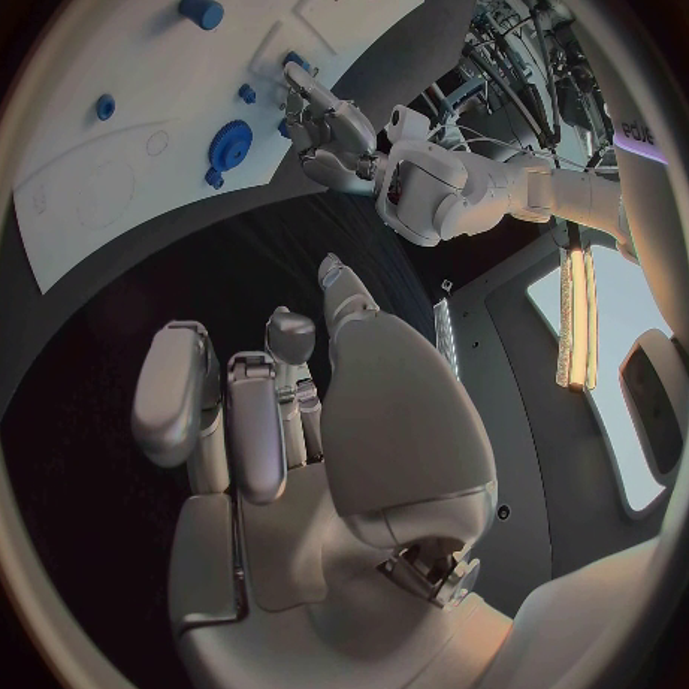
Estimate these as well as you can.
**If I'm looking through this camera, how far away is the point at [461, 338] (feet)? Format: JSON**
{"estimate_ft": 6.9}

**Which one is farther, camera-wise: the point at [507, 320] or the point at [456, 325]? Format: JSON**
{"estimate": "point at [456, 325]"}

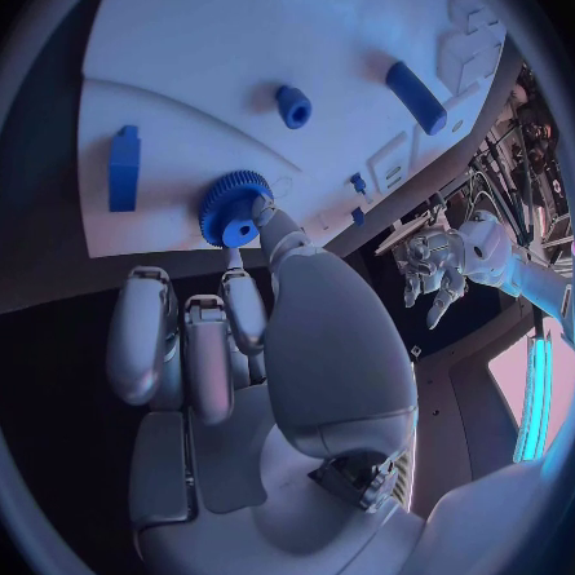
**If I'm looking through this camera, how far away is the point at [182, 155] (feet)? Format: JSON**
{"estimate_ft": 0.2}

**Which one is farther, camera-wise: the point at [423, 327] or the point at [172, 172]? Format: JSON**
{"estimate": "point at [423, 327]"}

